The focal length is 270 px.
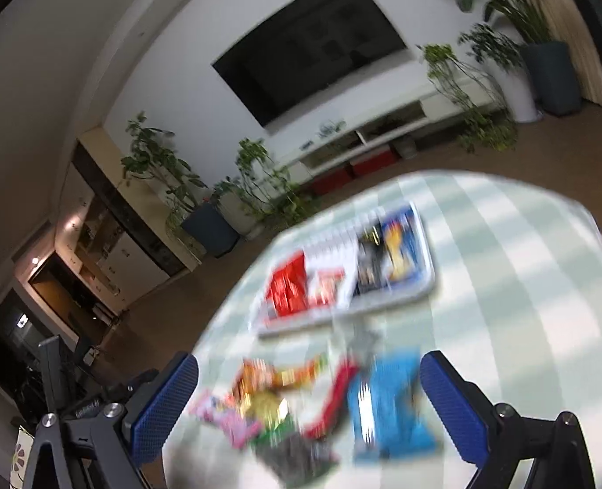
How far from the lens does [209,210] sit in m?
2.394

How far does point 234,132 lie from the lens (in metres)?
2.276

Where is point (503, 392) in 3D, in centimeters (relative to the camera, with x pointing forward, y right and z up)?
(15.2, 17.1, -11.8)

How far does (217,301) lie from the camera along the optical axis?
195.5 cm

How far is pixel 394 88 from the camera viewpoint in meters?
1.747

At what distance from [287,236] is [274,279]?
239 millimetres

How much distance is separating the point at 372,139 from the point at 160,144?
2.132m

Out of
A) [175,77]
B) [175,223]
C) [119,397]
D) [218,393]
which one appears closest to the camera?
[119,397]

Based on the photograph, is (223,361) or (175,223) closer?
(223,361)

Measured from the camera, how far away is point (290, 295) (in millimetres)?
418

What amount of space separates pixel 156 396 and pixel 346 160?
2.096 metres

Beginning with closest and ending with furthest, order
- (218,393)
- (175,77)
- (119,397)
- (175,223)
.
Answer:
(119,397)
(218,393)
(175,77)
(175,223)

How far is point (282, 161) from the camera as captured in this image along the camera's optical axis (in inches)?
86.85

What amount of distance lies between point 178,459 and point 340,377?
0.295 m

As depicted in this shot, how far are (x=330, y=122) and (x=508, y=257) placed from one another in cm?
208.2

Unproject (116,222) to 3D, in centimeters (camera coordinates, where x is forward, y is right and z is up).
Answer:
(305.5, -252.2, 36.9)

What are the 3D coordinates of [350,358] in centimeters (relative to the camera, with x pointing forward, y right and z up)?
(22.9, 4.5, -10.5)

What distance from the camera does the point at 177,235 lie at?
294.4 cm

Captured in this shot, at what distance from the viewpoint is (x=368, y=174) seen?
2019mm

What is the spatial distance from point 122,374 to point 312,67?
3415mm

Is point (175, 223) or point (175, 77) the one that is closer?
point (175, 77)

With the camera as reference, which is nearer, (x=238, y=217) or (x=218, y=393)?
(x=218, y=393)

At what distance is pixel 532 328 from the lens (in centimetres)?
17.1
